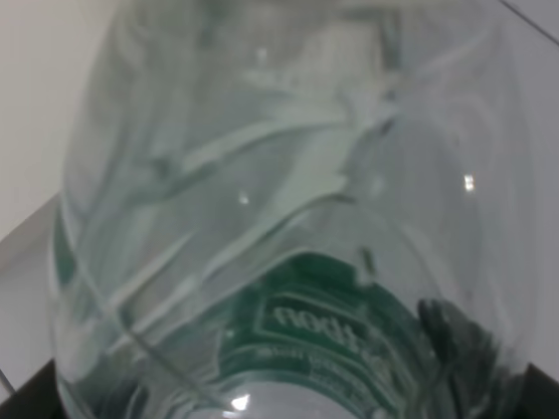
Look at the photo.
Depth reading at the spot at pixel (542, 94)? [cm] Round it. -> around 38 cm
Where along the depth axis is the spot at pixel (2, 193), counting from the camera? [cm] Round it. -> around 29 cm
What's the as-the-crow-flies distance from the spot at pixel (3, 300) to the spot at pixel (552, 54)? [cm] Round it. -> around 36 cm
